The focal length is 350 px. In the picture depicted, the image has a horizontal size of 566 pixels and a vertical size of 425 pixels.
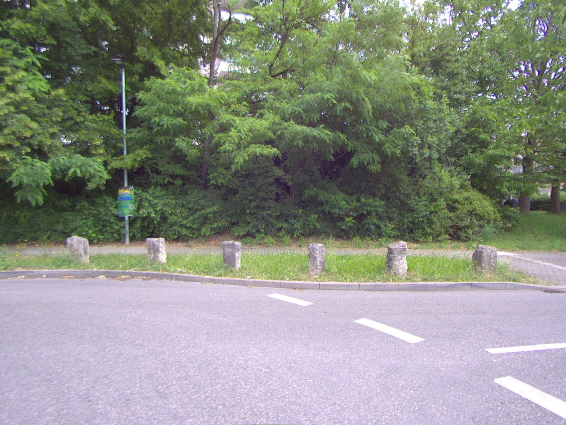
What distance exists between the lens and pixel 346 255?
8.77 m

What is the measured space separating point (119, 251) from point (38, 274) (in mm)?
2043

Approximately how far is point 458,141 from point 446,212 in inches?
136

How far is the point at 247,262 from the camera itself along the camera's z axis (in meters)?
8.12

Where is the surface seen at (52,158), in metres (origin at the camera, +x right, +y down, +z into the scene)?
(-6.87, -1.55, 10.22)

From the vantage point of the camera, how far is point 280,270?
291 inches

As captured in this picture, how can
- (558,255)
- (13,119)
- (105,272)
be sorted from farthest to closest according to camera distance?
(558,255) → (13,119) → (105,272)

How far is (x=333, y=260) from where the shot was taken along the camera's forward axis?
317 inches

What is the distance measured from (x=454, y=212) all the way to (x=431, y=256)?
575cm

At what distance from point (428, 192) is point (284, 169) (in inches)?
259

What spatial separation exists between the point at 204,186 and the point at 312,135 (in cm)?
673

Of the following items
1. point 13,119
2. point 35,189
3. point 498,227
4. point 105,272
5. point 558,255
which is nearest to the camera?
point 105,272

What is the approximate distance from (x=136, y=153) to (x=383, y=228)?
9284mm

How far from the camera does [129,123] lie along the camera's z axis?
14541 mm

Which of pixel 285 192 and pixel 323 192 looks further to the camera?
pixel 285 192

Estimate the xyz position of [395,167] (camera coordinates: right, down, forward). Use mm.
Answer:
(4282, -1644, 13424)

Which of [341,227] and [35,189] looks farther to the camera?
[341,227]

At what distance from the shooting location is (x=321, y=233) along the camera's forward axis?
13163 millimetres

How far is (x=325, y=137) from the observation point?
1074 centimetres

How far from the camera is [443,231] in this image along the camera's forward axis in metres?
12.8

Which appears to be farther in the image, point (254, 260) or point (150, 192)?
point (150, 192)

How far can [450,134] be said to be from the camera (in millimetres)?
14855

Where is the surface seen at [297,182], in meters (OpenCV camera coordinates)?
(0.55, -1.10, 13.45)
